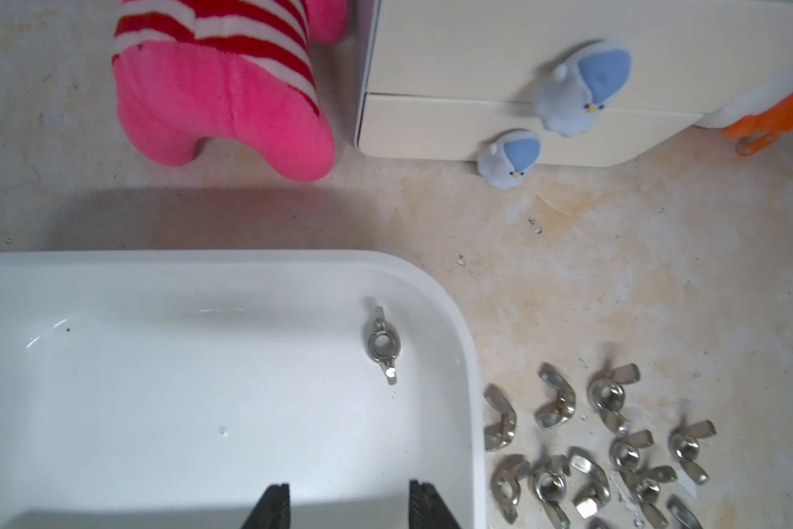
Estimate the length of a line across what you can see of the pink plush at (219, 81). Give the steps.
Real span ≈ 8.5 cm
Endpoints: (114, 73), (315, 89)
Span in pixels = √((315 − 114)² + (89 − 73)²) = 202 px
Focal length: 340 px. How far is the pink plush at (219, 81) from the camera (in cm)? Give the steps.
Depth = focal length × real span ÷ span in pixels = 340 × 8.5 ÷ 202 = 14.3 cm
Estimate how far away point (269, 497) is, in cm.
8.5
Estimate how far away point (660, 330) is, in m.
0.218
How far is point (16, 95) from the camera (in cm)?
20.1
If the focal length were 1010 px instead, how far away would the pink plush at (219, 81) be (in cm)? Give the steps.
Depth = focal length × real span ÷ span in pixels = 1010 × 8.5 ÷ 202 = 42.5 cm
